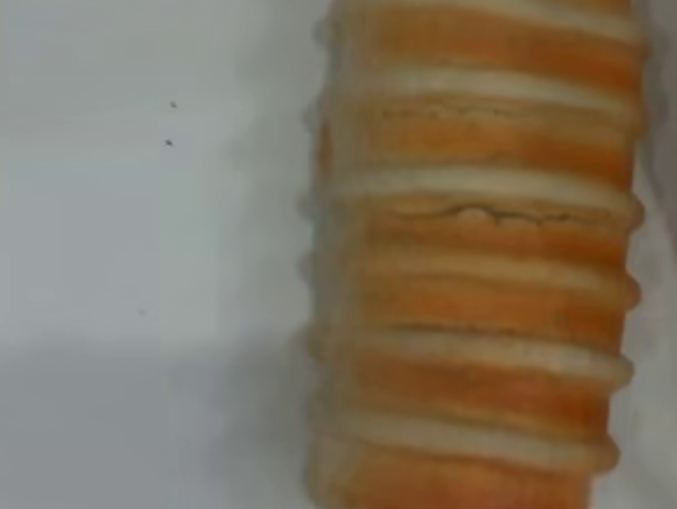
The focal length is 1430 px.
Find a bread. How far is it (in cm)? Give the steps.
Location: (482, 106)
Endpoints: (325, 199), (640, 211)
Size in the image = √((640 - 325)² + (211 - 199)²) = 315 px
Physical size ≈ 6.1 cm
Distance from the camera = focal length · physical size / size in the image = 1430 · 6.1 / 315 = 27.7 cm
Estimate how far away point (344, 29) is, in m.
0.284
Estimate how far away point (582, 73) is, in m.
0.276
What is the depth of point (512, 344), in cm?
25.7
